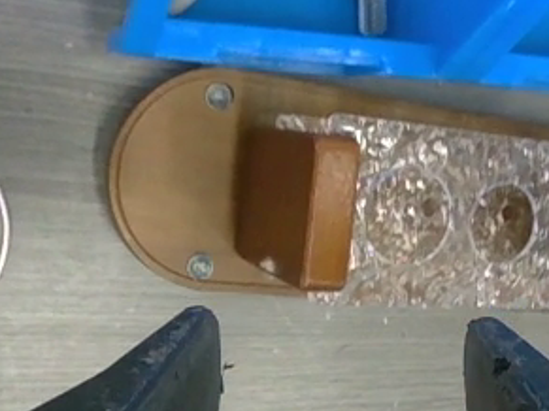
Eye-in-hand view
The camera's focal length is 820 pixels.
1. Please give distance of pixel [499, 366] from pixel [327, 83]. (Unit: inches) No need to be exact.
approx. 12 inches
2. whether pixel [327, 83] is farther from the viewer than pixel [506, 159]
yes
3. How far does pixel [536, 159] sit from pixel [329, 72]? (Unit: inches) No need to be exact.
approx. 4 inches
